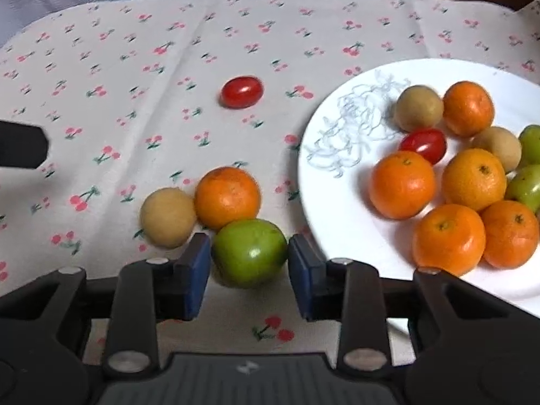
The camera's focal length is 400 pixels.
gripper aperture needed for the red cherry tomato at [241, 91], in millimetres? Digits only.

29

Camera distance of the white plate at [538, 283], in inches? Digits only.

5.7

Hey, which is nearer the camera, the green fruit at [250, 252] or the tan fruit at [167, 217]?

green fruit

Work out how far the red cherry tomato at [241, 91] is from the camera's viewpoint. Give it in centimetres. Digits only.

25.3

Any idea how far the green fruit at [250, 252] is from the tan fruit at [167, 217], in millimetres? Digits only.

58

